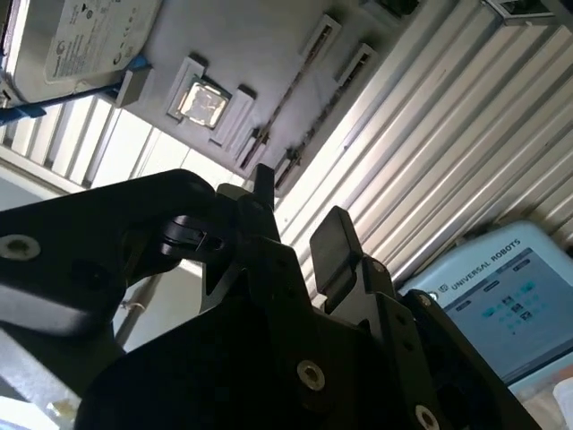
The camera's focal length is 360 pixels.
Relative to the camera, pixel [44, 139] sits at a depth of 13.5 inches.
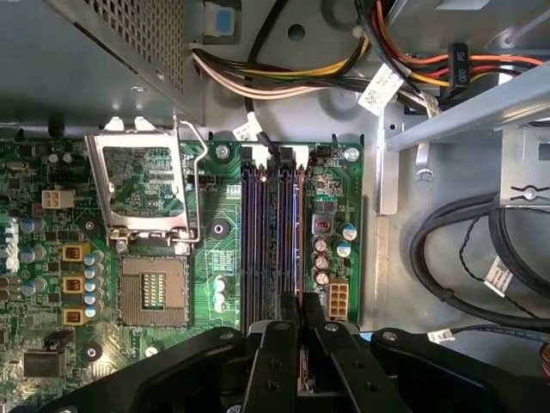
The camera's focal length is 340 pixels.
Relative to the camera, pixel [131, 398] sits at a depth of 3.0 inches.
